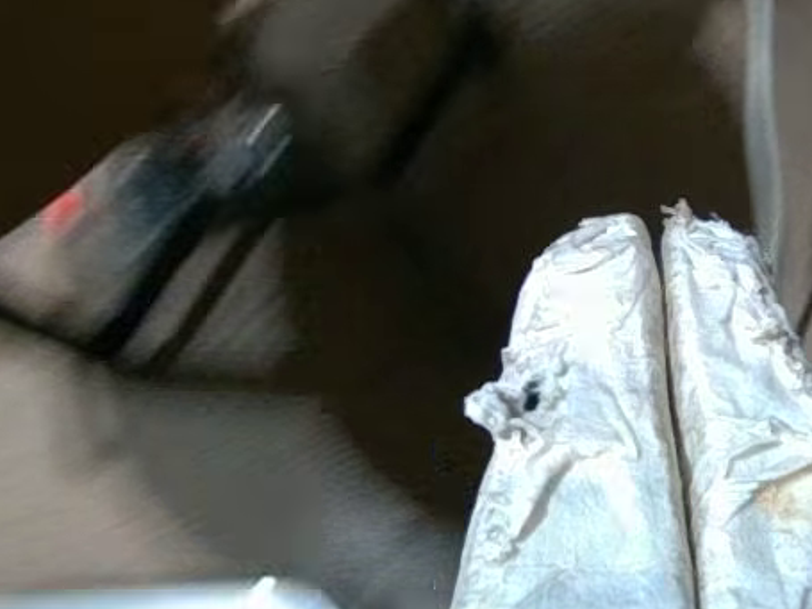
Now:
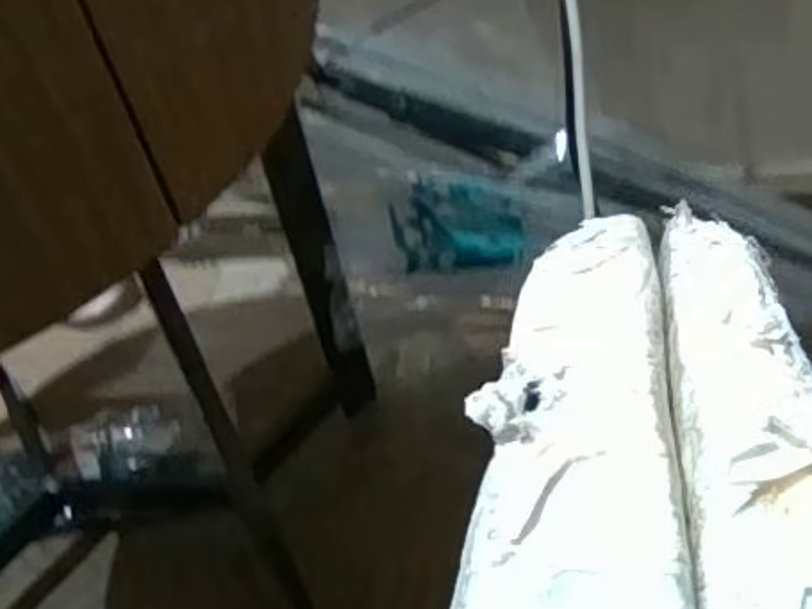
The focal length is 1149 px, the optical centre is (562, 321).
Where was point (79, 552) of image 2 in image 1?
[244, 245]
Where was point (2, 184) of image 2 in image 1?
[6, 5]
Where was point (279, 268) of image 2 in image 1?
out of view
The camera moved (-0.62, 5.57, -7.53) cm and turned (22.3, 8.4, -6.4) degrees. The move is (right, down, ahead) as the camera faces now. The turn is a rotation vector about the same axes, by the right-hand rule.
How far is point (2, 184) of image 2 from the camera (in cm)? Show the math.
Match in image 1: (6, 5)
Lens distortion: small
Corrected for the turn = (6, 5) rotated by (-22.3, -8.4, 6.4) degrees = (-175, 381)
Shift in y = 381 - 184 = 197 px
Pixels from centre = 381 - 321 = 60 px
Depth = (focal length * move down - pixels from centre * move ahead) / shift = (1149 * 5.57 - 60 * (-7.53)) / 197 = (6399.93 - (-451.8)) / 197 = 6851.73 / 197 = 34.8 cm
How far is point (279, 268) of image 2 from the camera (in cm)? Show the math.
Match in image 1: out of view, so can't triangulate
Estimated depth: about 98.5 cm
